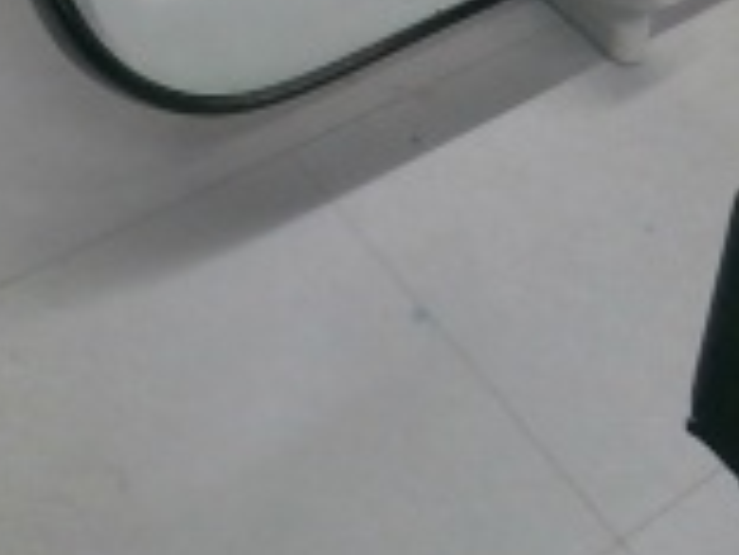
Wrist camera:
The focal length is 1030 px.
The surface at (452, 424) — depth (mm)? Its depth is about 173 mm.
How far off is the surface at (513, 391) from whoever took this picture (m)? Estimated at 0.179 m.
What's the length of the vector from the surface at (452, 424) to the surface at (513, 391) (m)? Roughly 0.013 m.
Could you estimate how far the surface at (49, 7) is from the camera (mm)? Approximately 150 mm.
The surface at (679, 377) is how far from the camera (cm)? I'd say 18.6 cm.
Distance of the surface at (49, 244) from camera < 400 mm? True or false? True.
